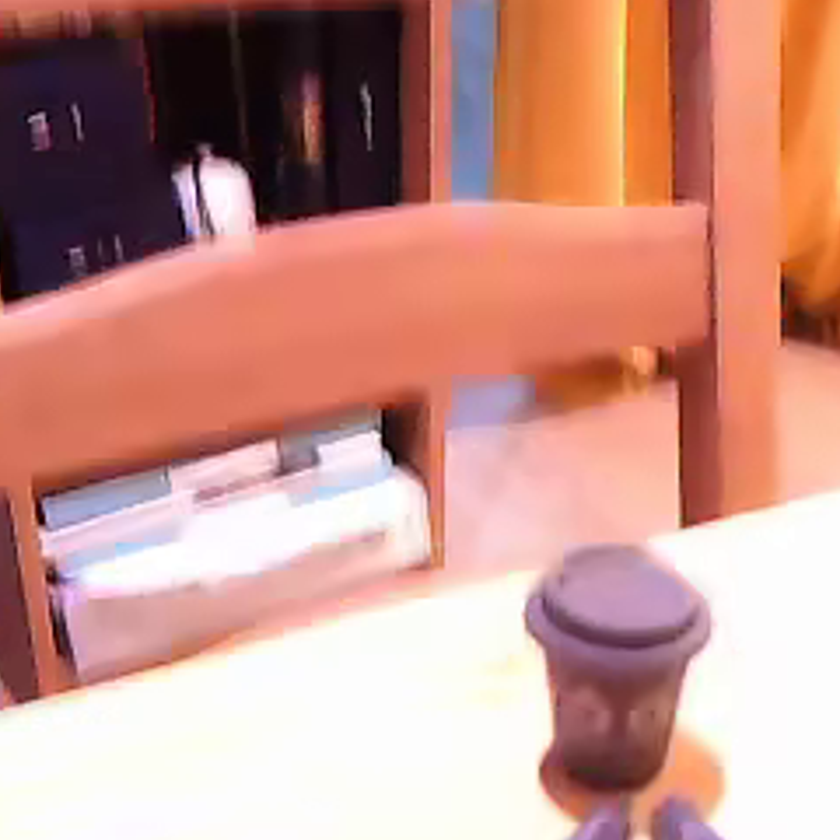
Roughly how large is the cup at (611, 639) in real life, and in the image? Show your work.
Actual span ≈ 4.7 cm
Endpoints: (564, 769), (643, 552)
Apparent span = √((643 - 564)² + (769 - 552)²) = 231 px
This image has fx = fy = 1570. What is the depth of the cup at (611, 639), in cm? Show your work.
Depth = focal length × actual span / apparent span = 1570 × 4.7 / 231 = 31.9 cm
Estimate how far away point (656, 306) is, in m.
0.56
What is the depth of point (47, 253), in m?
1.21
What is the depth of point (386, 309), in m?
0.51
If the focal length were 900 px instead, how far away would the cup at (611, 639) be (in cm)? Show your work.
Depth = focal length × actual span / apparent span = 900 × 4.7 / 231 = 18.3 cm
